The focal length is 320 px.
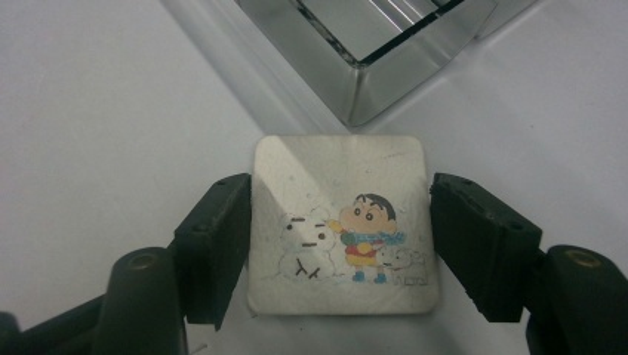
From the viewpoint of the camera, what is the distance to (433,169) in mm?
114

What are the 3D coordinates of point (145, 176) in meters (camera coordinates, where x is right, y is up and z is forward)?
(-0.060, 0.000, 0.115)

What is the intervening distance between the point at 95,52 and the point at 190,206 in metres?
0.078

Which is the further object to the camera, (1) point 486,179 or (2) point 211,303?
(1) point 486,179

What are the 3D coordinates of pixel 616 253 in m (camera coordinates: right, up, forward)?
(0.100, -0.025, 0.105)

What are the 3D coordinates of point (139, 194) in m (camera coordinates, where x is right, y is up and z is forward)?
(-0.061, -0.006, 0.113)

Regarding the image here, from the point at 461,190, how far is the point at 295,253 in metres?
0.051

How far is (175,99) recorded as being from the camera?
0.404 feet

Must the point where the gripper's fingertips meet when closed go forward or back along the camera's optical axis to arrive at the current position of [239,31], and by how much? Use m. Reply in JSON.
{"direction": "forward", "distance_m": 0.019}

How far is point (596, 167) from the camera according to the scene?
11.3 centimetres

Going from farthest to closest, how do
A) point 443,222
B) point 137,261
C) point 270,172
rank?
1. point 270,172
2. point 443,222
3. point 137,261

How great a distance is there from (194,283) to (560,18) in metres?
0.165

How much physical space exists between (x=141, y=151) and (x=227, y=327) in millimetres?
69

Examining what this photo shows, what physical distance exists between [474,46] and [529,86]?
0.026 m

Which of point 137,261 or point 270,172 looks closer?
point 137,261

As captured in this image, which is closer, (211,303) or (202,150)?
(211,303)

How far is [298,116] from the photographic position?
12.0cm

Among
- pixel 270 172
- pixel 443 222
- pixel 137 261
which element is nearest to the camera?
pixel 137 261

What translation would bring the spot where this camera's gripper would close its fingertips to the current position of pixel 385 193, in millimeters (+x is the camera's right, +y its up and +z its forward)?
(14, 1, -12)

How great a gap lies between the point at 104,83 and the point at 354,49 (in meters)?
0.099

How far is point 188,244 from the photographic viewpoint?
64 millimetres

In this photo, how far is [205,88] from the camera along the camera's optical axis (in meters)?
0.124

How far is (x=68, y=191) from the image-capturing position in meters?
0.114

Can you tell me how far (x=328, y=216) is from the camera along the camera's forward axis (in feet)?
0.340

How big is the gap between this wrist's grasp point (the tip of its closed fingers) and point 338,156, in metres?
0.014

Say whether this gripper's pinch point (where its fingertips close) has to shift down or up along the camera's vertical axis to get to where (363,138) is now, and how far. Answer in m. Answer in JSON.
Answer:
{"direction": "up", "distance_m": 0.020}

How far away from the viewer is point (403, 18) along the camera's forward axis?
130mm
